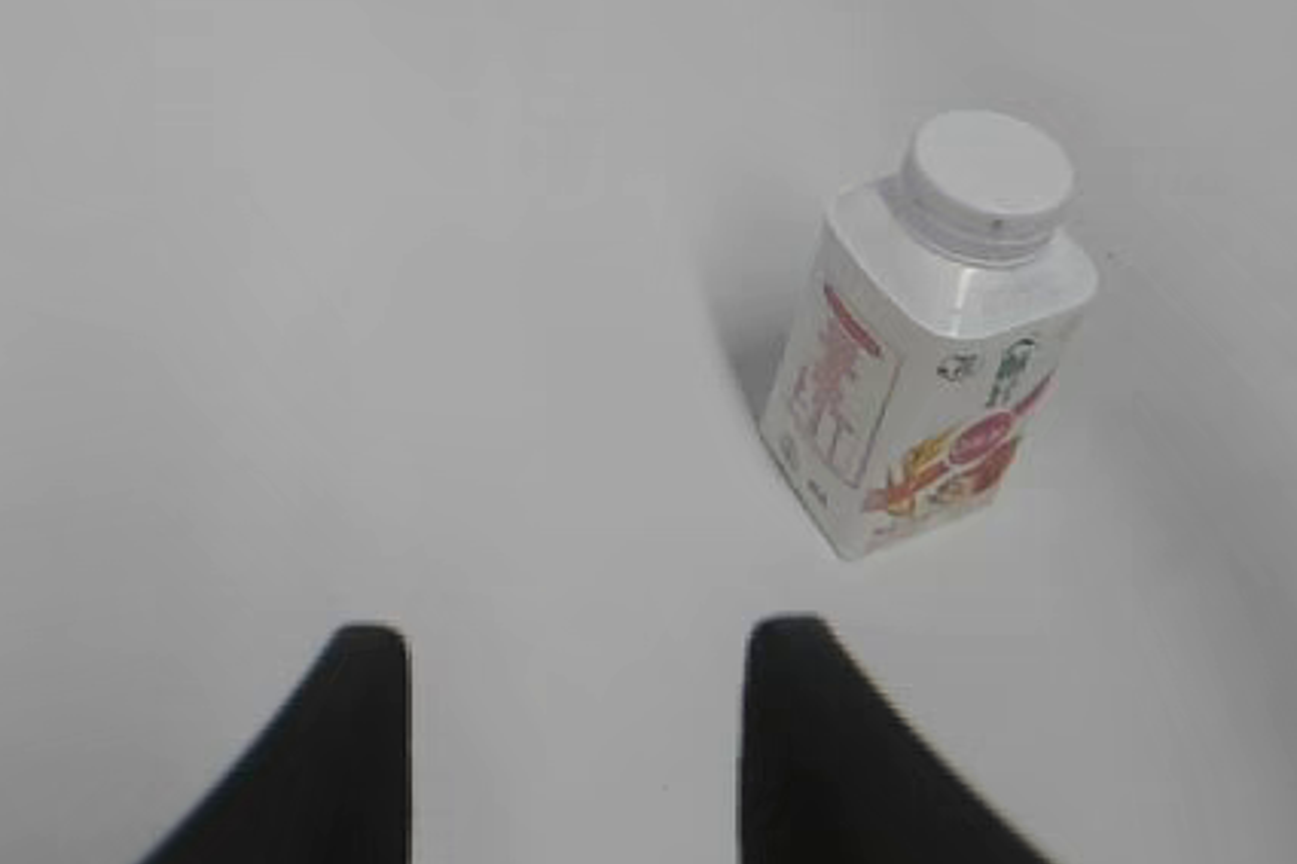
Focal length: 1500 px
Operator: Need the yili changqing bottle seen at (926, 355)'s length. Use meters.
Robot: Roughly 0.126m at its longest.
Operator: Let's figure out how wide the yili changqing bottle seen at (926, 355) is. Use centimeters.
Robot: About 6.7cm, judging by the image.
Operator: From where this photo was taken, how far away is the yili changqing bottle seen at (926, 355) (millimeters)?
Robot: It's 367mm away.
